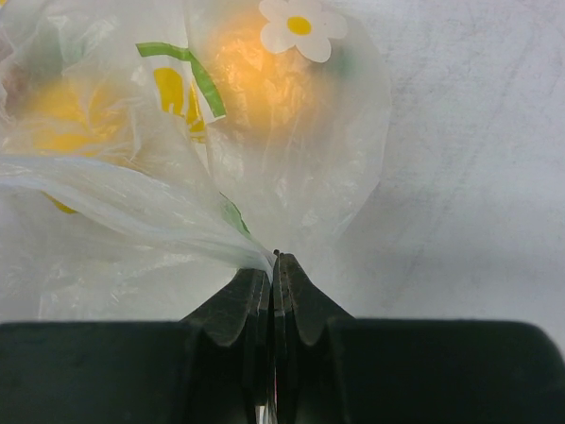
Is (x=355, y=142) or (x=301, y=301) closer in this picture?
(x=301, y=301)

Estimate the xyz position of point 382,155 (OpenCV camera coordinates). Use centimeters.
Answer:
(6.6, -3.7, 24.6)

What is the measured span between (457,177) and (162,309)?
0.229 metres

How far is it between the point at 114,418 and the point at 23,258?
0.330 metres

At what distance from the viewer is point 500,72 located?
0.231 m

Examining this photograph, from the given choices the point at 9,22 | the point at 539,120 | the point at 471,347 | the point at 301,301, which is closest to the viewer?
the point at 471,347

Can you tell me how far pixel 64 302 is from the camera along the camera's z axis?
0.292 meters

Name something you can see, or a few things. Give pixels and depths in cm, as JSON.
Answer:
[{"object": "round orange fruit", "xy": [257, 78], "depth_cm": 24.5}]

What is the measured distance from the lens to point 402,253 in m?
0.252

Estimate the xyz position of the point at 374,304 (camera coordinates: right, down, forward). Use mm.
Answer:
(63, 64, 258)

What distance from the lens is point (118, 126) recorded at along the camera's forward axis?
26.4 centimetres

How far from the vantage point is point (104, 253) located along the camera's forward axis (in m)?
0.281

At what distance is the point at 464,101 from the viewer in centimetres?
23.6

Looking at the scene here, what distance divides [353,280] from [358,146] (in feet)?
0.300

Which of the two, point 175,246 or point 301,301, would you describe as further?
point 175,246

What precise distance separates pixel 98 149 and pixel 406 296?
0.242 meters

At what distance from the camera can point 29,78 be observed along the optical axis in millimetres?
271

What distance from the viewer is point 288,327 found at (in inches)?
3.12
